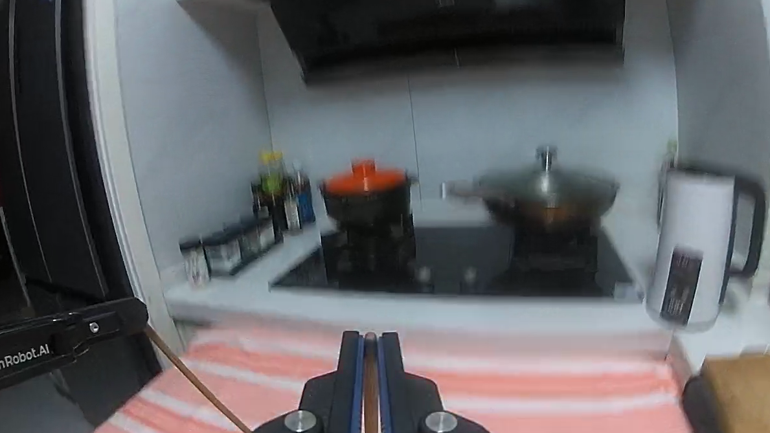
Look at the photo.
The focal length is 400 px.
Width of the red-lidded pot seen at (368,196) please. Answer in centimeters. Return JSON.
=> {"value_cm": 19.8}
